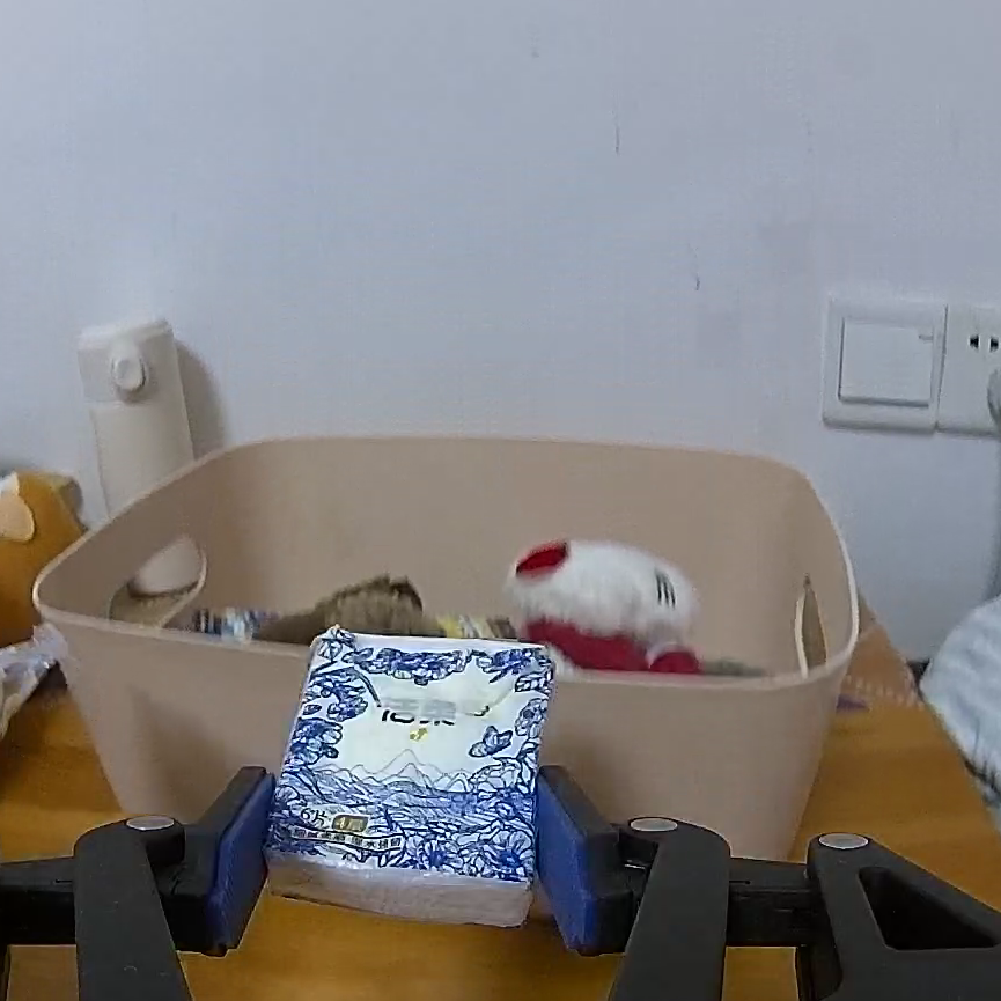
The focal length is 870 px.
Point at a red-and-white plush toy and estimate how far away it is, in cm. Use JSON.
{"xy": [605, 604], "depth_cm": 27.7}
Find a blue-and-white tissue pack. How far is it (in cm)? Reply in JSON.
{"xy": [406, 787], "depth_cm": 14.1}
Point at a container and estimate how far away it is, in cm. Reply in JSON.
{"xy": [284, 521], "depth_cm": 46.6}
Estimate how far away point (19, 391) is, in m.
0.583
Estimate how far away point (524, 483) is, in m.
0.425
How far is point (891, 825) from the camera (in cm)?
31.8
